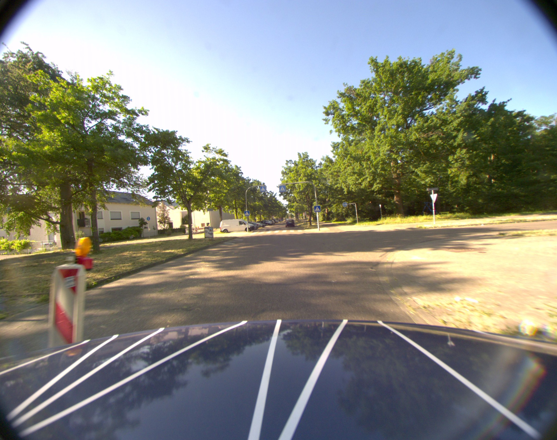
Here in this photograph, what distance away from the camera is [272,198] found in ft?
260

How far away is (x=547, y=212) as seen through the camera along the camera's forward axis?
65.4 ft

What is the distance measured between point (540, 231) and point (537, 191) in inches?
715

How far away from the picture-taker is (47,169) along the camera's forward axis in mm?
9466

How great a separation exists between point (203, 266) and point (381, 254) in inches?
280

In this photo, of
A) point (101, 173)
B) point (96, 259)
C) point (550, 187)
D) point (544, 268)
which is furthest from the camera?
point (550, 187)

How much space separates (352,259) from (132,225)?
43.8 meters

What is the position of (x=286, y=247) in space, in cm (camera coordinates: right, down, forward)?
(42, 144, 1119)

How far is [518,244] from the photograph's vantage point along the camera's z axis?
763 centimetres

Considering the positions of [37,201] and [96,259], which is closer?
[96,259]

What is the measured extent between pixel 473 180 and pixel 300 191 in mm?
28446

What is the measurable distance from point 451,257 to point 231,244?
1238 centimetres

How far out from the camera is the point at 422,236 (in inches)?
473

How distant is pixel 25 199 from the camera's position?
16571 mm

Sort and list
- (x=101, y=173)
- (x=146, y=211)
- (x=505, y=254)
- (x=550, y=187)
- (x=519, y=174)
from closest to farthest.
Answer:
(x=505, y=254)
(x=101, y=173)
(x=550, y=187)
(x=519, y=174)
(x=146, y=211)

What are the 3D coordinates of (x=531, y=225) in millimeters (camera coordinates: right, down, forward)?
(17292, 198, 13431)

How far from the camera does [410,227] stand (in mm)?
17927

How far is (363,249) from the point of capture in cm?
914

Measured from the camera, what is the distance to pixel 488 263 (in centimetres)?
546

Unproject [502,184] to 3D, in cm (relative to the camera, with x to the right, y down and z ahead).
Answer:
(3102, -527, 2719)

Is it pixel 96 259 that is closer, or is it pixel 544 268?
pixel 544 268

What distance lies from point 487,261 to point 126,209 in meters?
47.2

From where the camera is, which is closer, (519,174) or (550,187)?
(550,187)
